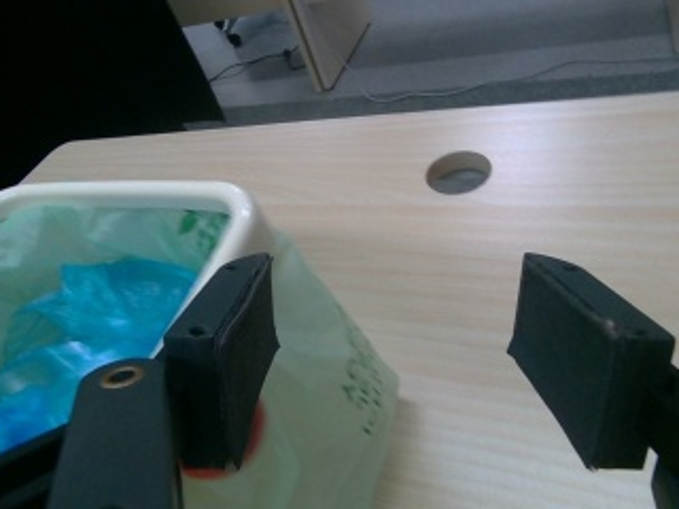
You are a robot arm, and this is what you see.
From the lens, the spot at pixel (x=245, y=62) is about two thousand two hundred fifteen millimetres away.
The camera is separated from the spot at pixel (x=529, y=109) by three hundred seventy-seven millimetres.
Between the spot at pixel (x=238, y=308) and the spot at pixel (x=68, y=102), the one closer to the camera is the spot at pixel (x=238, y=308).
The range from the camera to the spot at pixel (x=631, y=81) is one thousand three hundred sixteen millimetres.
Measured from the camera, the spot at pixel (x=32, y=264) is two hundred eleven millimetres away.
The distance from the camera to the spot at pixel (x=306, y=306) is one hundred sixty-seven millimetres.
